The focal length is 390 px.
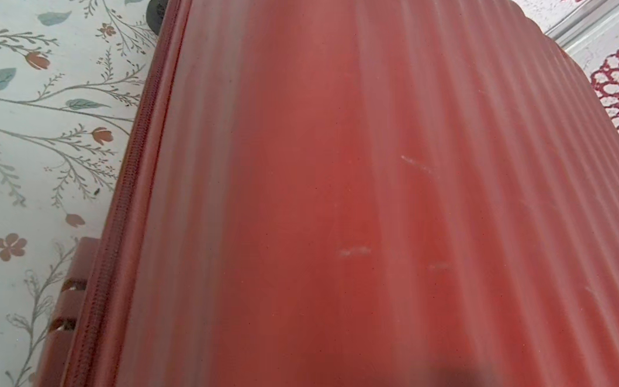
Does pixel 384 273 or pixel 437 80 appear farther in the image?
pixel 437 80

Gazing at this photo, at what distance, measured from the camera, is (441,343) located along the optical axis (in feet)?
0.316

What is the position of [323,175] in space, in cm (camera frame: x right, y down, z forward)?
(0.4, -0.4, 9.9)

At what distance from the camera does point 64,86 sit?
1.062 feet

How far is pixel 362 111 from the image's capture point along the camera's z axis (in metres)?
0.115

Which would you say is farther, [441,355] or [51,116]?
[51,116]

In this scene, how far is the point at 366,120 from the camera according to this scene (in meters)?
0.114

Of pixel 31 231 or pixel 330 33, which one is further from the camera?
pixel 31 231

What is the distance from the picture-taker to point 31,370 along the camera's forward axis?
240mm

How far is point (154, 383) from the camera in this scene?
3.87 inches

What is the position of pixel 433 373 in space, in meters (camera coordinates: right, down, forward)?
(0.030, 0.040, 0.091)

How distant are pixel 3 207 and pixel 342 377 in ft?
0.901

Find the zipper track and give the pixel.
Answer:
(127,187)

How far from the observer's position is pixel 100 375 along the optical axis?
0.411 feet

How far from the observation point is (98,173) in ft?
1.012

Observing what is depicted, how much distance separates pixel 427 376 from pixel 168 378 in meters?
0.060

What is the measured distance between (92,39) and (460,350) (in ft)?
1.240
